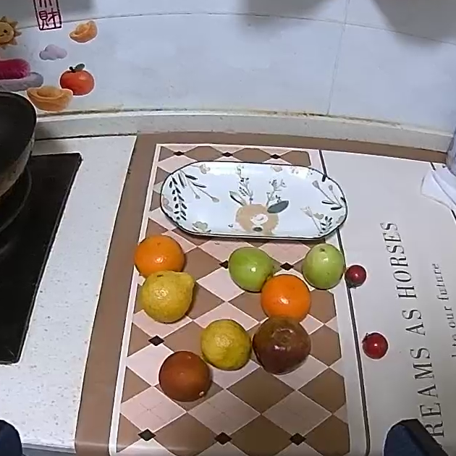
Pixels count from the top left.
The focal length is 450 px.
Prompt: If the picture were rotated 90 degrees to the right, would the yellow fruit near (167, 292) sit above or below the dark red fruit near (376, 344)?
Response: above

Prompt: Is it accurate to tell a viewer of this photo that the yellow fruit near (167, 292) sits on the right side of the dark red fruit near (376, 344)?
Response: no

